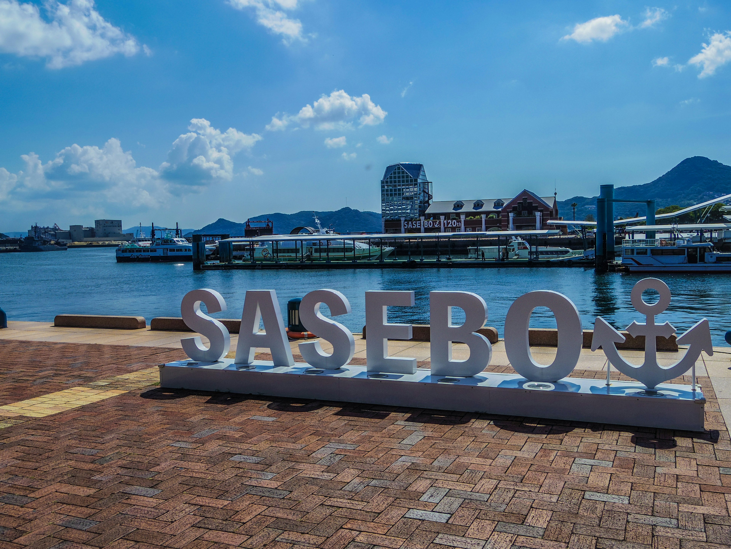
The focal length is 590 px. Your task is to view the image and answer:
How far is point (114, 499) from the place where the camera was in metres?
4.74

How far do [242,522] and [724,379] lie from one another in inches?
282

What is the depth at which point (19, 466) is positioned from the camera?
552 cm

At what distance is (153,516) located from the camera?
4406 mm

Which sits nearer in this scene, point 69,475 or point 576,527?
point 576,527

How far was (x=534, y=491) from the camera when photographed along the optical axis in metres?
4.69

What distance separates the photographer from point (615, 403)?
6363 mm

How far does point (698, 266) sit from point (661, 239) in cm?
997

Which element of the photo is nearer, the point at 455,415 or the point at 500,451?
the point at 500,451

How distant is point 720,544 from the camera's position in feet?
12.4

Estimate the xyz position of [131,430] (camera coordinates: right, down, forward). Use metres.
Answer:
(-2.60, 1.72, 6.56)

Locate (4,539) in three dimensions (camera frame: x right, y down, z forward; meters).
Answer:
(-2.52, 1.84, 4.12)

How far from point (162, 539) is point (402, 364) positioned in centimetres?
412

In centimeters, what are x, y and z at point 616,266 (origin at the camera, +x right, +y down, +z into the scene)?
(2562, -77, 6044)

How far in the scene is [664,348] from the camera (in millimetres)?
10664

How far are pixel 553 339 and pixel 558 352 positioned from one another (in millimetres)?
4887

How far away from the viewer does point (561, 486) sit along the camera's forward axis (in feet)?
15.6

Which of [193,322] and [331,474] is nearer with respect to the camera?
[331,474]

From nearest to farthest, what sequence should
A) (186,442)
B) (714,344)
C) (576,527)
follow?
(576,527)
(186,442)
(714,344)

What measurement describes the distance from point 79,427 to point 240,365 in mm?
2336

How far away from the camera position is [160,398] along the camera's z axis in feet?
26.3

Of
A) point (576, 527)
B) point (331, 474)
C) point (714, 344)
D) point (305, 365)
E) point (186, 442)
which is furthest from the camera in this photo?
point (714, 344)

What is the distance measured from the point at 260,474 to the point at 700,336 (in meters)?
4.72
